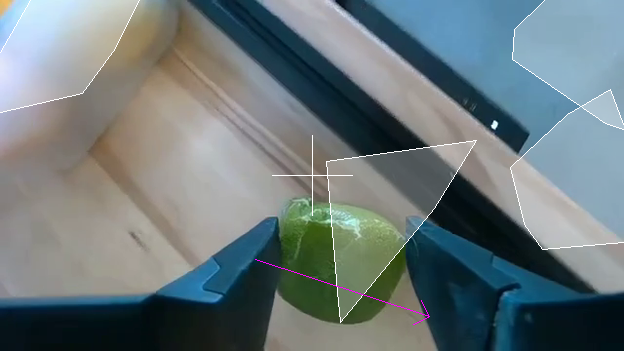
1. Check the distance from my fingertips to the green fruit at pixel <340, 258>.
around 0.6 inches
